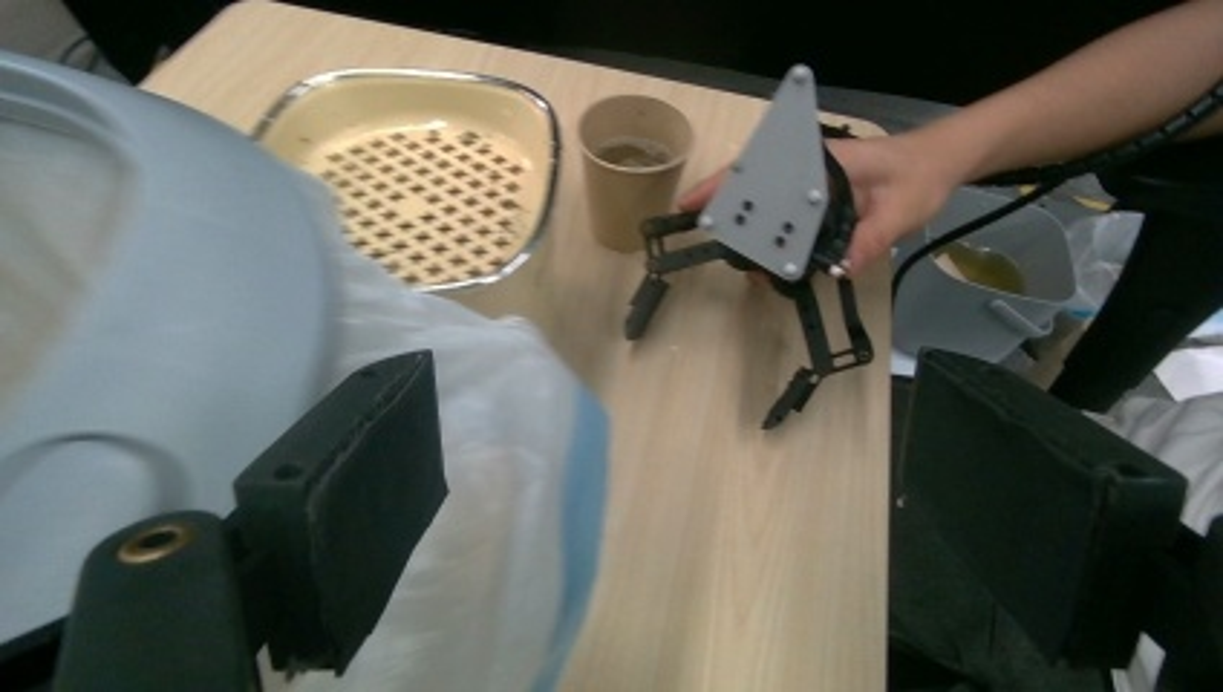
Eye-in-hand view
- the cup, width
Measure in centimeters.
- 5.7 cm
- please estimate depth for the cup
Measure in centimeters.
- 41.3 cm
